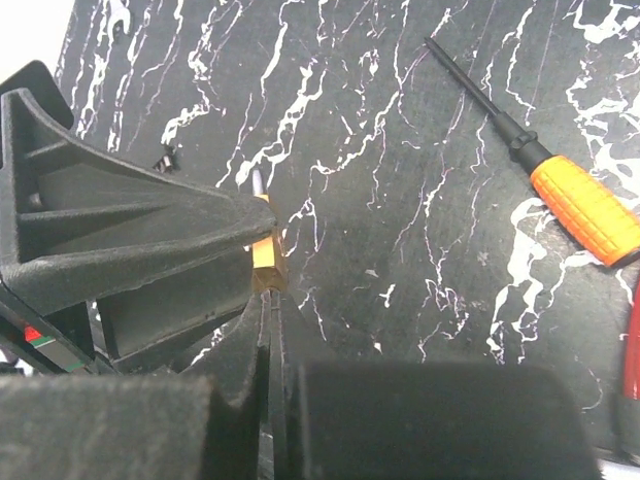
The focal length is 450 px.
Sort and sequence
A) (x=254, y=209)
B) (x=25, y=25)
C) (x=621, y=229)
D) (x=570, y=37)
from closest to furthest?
(x=254, y=209)
(x=621, y=229)
(x=570, y=37)
(x=25, y=25)

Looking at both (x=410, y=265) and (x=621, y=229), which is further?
(x=410, y=265)

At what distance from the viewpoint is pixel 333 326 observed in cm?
31.7

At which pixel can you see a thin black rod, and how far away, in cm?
(466,79), 29.0 cm

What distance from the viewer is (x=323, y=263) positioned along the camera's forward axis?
1.075 ft

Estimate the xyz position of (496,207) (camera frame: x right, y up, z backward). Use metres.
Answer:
(0.105, 0.019, -0.278)

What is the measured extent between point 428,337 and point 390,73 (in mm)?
183

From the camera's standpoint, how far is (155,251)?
0.433 feet

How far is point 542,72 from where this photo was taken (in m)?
0.277

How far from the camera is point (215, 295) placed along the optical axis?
17.7 centimetres

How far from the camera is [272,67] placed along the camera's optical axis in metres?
0.373

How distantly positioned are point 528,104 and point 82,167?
248 mm

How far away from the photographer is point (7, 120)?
0.154 metres

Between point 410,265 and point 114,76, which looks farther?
point 114,76

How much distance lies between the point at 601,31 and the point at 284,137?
211 mm

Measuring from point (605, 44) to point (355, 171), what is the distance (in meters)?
0.159

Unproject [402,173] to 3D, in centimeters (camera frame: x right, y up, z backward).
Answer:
(5.5, 4.5, -30.8)

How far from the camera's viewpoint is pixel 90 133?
1.594 feet
